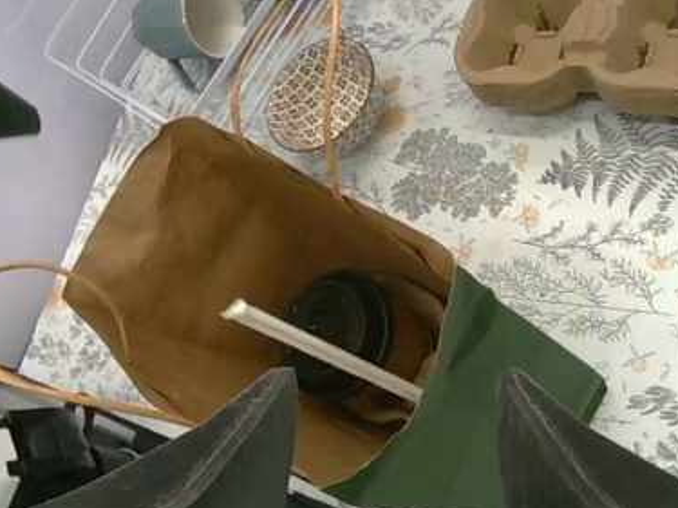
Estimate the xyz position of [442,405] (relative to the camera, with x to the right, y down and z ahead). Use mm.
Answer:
(44, 65, 298)

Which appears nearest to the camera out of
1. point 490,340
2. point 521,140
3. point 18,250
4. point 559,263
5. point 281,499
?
point 281,499

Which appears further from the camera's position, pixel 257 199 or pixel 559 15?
pixel 559 15

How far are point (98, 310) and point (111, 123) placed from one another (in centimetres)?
62.4

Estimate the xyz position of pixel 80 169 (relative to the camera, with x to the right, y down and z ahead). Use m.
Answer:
(-0.328, -0.107, 0.944)

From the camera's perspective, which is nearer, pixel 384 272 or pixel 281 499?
pixel 281 499

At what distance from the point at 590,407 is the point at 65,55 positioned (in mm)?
757

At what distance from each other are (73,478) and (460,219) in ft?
1.28

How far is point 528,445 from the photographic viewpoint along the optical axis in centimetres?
10.7

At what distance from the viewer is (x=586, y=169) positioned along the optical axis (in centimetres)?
54.9

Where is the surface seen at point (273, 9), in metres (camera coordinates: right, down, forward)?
(-0.071, -0.273, 0.821)

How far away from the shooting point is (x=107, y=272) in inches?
16.11

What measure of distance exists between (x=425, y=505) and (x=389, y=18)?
529mm

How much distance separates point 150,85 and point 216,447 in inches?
34.60

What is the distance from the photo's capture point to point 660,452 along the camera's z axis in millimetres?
448

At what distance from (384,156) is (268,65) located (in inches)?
8.49

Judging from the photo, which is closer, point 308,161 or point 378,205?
point 378,205

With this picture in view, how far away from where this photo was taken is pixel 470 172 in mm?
609

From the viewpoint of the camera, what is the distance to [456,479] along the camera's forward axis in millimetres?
348

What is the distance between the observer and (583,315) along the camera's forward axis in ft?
1.67

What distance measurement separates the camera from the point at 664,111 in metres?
0.48

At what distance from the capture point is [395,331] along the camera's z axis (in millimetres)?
469

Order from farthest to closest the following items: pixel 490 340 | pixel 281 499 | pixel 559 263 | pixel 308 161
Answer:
pixel 308 161 → pixel 559 263 → pixel 490 340 → pixel 281 499
